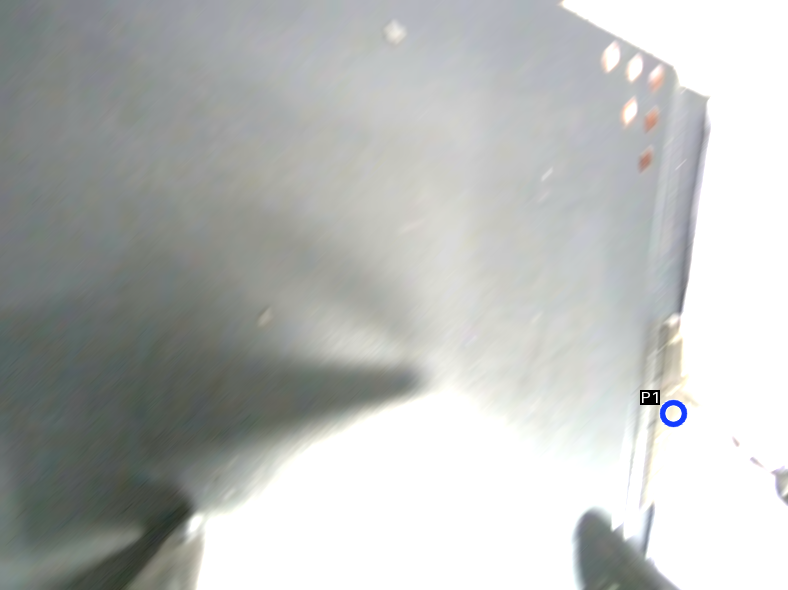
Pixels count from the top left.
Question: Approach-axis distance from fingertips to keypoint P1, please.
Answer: 9.4 cm

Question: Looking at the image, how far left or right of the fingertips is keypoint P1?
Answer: right: 15.2 cm

